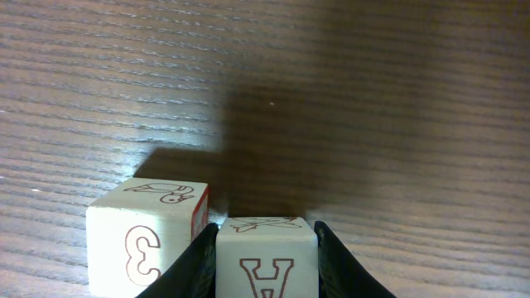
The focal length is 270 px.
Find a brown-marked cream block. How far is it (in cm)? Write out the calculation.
Location: (146, 220)
Edge pixels: (87, 237), (194, 237)
Size in the image = 194 − 87 = 107 px
Physical size ≈ 3.0 cm
Depth = focal length × physical size / size in the image = 270 × 3.0 / 107 = 7.6 cm
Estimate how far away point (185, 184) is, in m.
0.10
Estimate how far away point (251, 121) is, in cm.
10.2
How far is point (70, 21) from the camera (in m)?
0.09
